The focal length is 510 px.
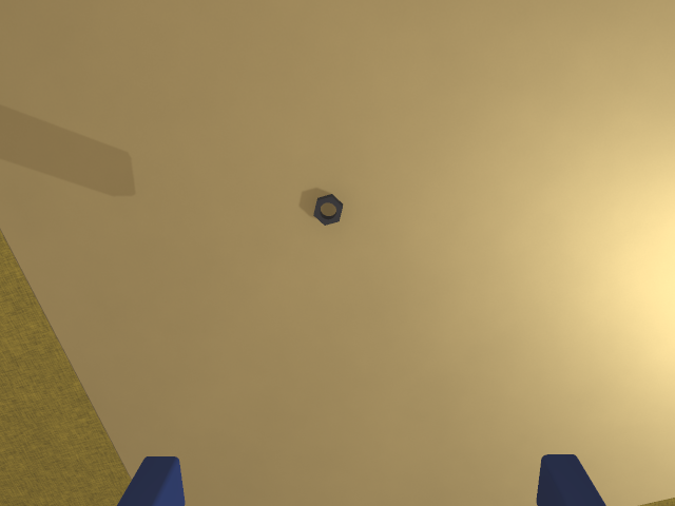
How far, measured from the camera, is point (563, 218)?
25.0 cm

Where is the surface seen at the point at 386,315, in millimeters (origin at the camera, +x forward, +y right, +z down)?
(269, 26, 33)

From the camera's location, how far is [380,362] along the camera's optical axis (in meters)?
0.278

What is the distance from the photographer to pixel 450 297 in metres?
0.265

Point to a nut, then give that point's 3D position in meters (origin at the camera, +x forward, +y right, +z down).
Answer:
(324,217), at (0.248, -0.006, -0.017)

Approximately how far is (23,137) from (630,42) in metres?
0.282

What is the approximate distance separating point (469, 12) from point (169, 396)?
0.817 feet

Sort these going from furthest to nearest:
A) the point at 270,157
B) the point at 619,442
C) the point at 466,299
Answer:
the point at 619,442
the point at 466,299
the point at 270,157

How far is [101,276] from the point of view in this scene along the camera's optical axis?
26.7 cm

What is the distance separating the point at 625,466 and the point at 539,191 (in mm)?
179

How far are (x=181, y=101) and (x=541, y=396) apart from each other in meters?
0.243

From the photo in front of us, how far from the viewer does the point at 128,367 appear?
283 millimetres

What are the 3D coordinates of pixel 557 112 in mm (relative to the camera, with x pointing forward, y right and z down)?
(234, 103, -66)

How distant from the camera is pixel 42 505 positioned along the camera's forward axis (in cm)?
128.3

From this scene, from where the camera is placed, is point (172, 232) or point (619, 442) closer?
point (172, 232)

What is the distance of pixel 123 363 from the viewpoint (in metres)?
0.282

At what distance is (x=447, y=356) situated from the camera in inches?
10.85

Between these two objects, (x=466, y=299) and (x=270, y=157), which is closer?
(x=270, y=157)
